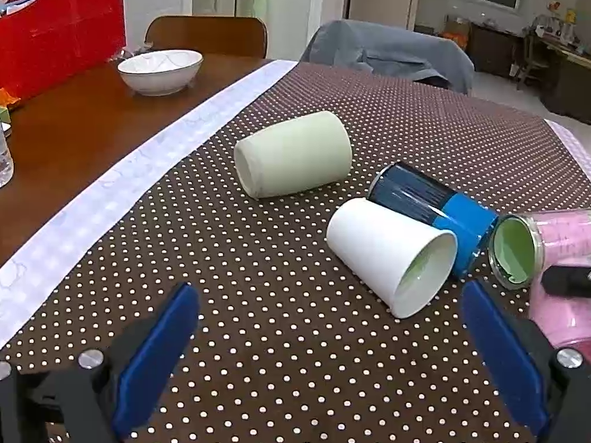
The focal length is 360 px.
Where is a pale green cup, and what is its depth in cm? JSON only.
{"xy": [293, 160], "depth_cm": 33.7}
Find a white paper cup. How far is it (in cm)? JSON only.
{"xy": [392, 254], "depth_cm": 23.5}
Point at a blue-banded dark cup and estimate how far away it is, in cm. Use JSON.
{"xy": [433, 207], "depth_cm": 28.2}
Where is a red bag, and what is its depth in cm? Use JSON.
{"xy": [55, 32], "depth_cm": 57.9}
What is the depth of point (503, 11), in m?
4.076
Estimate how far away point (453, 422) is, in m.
0.184
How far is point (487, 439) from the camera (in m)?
0.171
